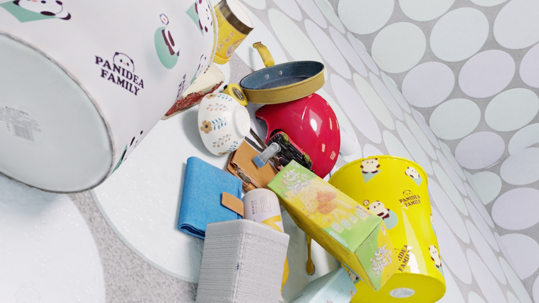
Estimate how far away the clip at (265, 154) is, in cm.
72.7
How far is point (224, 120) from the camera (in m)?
0.66
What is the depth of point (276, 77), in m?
0.92
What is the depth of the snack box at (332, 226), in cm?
66.0
